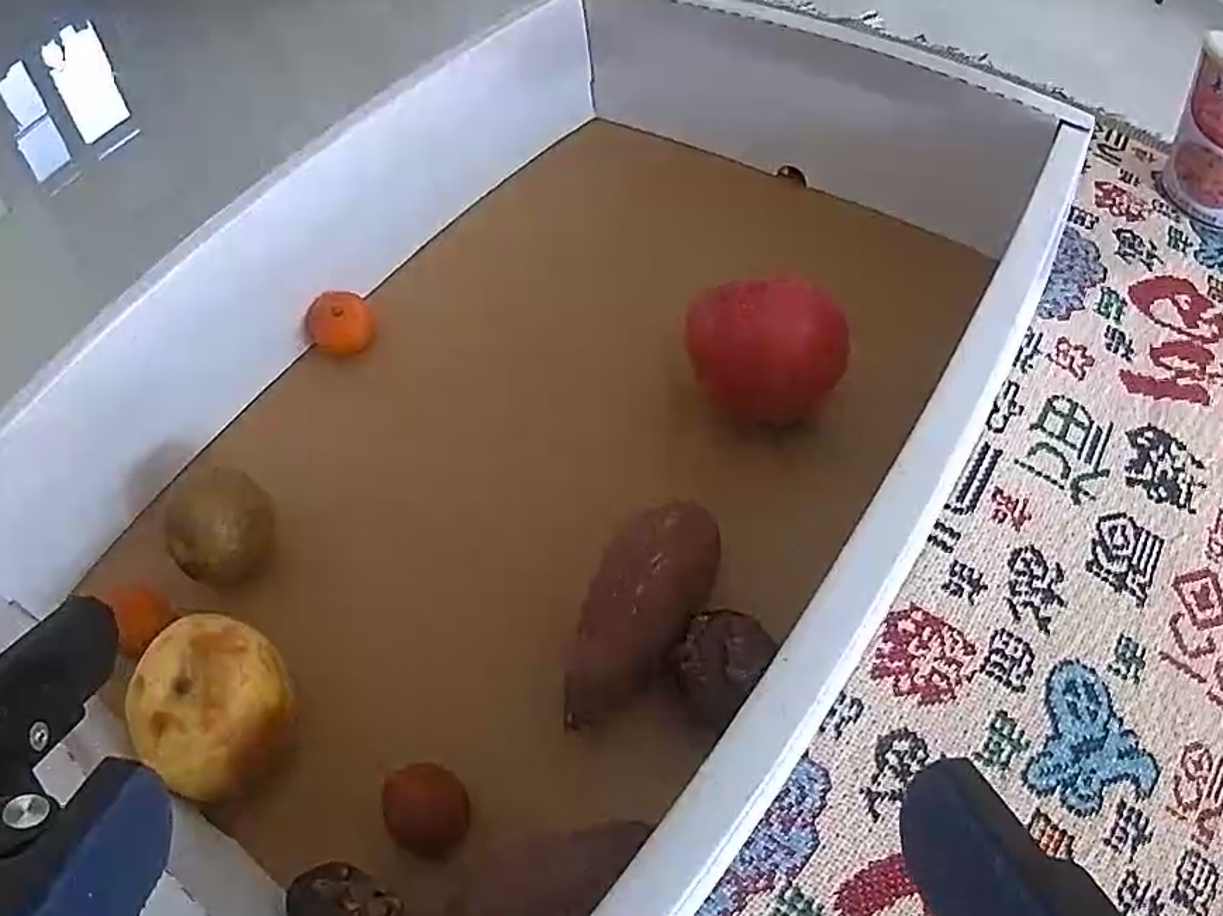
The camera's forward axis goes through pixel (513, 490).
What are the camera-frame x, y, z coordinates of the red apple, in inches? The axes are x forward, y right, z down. (12.1, 3.5, -2.5)
